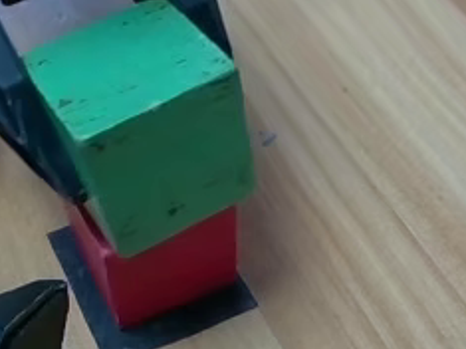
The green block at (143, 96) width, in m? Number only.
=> 0.041
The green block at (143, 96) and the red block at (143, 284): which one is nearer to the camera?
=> green block
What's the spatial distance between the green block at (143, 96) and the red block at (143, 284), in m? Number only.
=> 0.066
